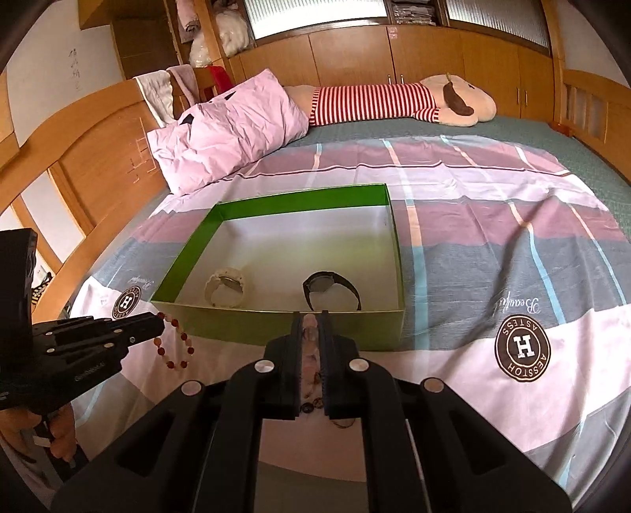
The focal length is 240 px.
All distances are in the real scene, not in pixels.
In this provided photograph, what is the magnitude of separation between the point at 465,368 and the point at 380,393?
0.598 feet

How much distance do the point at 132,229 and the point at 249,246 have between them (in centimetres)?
45.9

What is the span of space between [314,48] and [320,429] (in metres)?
1.353

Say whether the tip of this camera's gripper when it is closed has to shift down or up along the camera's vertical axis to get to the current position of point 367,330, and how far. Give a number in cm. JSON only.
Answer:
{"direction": "down", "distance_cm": 2.5}

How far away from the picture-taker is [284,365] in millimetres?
80

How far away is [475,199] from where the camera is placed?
0.358m

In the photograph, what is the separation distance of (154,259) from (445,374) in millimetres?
533

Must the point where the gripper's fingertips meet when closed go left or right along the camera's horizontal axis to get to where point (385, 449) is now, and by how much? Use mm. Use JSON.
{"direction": "right", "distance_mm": 16}

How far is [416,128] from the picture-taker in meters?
0.716

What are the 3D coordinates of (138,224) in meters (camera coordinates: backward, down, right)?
(-0.578, -0.096, -0.512)

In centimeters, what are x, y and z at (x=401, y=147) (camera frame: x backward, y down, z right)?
(-57.8, -29.5, 24.2)

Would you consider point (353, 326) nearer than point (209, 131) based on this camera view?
Yes

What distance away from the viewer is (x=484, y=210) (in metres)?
0.330

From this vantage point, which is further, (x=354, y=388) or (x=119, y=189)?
(x=119, y=189)

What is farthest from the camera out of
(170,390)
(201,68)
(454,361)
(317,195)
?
(201,68)

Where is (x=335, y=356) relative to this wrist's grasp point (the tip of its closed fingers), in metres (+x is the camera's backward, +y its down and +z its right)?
(0.046, 0.000, 0.008)

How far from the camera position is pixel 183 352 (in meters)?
0.262

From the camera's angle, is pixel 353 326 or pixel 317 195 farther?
pixel 317 195

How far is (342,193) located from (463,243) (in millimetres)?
188

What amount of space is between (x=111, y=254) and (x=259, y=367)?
0.657 metres

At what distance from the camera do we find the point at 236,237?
417 millimetres

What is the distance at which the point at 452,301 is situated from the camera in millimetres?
237

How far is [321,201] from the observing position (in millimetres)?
345

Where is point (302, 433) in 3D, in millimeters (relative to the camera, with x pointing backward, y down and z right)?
(-176, 158, -9)

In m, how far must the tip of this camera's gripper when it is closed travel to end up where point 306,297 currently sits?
0.144

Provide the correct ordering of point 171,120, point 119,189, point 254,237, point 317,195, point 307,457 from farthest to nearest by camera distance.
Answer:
point 171,120
point 119,189
point 254,237
point 317,195
point 307,457

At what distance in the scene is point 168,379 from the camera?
234 mm
